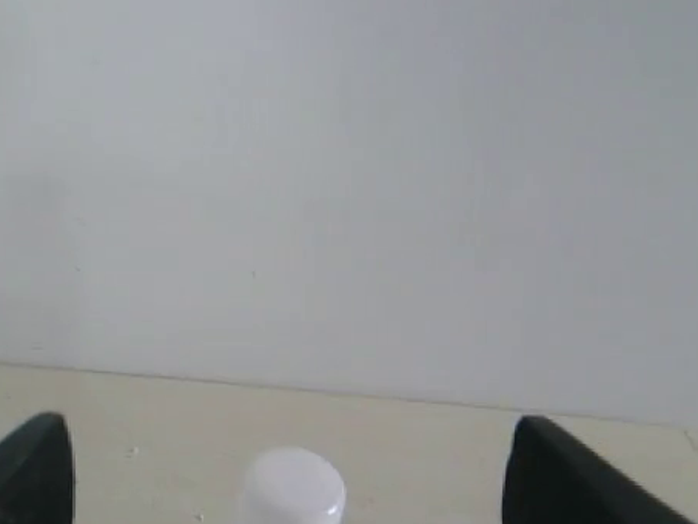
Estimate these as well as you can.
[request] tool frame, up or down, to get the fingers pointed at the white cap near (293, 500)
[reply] For pointing at the white cap near (293, 500), the required vertical shift in gripper coordinates is down.
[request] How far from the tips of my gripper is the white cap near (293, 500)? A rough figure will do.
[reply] From the end effector fingertips to the white cap near (293, 500) it is 11 cm.
